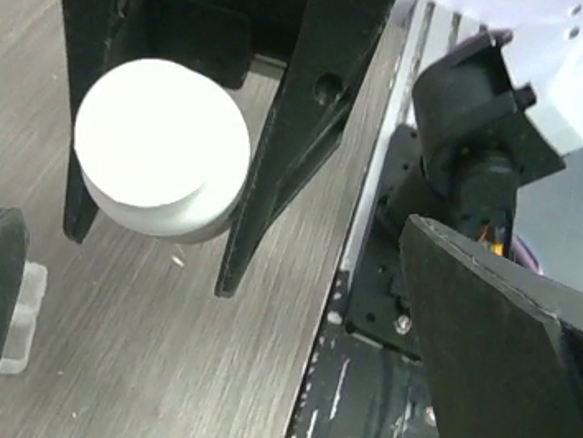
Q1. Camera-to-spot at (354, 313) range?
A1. 41.7 centimetres.

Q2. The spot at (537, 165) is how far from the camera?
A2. 37.1 centimetres.

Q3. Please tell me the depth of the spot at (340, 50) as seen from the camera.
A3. 17.9 centimetres.

